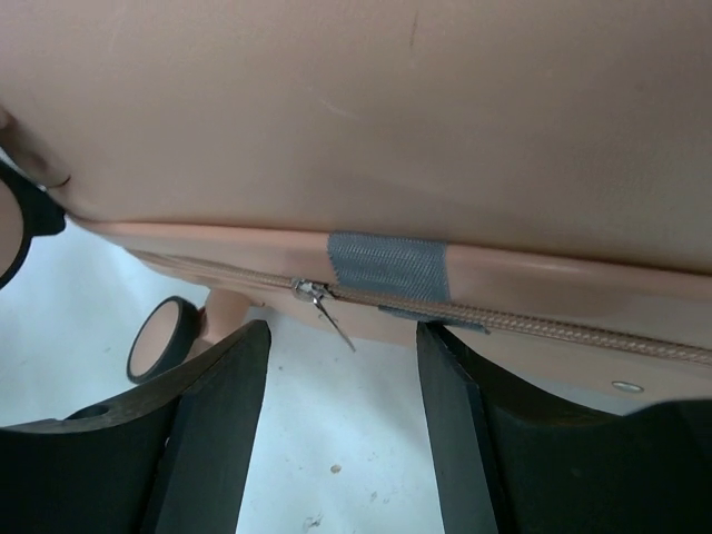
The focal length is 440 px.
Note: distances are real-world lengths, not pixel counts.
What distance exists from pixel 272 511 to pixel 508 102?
0.23 m

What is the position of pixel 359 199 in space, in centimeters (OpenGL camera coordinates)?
(0.0, 1.6, -10.2)

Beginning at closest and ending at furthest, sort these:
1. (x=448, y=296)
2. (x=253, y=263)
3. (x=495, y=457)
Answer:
(x=495, y=457), (x=448, y=296), (x=253, y=263)

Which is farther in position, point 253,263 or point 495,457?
point 253,263

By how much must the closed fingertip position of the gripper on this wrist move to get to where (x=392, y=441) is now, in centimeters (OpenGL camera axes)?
(2.2, -6.6, -7.0)

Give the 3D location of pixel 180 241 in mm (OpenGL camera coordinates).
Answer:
(-61, 10, -150)

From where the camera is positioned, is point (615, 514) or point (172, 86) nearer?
point (615, 514)

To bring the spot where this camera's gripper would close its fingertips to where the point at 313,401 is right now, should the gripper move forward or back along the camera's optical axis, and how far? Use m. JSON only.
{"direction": "forward", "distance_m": 0.098}

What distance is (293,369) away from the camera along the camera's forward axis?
0.26 metres

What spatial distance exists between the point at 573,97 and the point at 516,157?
0.045 feet

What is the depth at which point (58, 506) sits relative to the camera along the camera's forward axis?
5.1 centimetres

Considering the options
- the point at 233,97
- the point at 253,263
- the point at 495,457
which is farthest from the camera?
the point at 253,263

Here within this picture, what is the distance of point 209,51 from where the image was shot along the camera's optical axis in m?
0.09

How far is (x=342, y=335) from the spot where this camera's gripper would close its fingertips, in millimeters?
95

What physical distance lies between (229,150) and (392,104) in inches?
1.85

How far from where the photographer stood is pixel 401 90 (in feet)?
0.25

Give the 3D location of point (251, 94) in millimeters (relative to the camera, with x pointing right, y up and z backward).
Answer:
(-22, 36, -91)

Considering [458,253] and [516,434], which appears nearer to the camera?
[516,434]

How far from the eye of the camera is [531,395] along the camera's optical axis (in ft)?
0.27

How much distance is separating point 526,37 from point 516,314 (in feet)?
0.23

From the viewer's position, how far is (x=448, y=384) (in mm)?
99

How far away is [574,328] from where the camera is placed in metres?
0.11

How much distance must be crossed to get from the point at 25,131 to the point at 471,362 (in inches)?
6.02

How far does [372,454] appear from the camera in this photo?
8.66 inches

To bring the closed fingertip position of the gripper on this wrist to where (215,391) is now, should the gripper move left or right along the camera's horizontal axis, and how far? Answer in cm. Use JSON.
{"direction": "left", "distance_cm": 2.6}

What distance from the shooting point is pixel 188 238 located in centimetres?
14.4

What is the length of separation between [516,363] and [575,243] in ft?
0.30
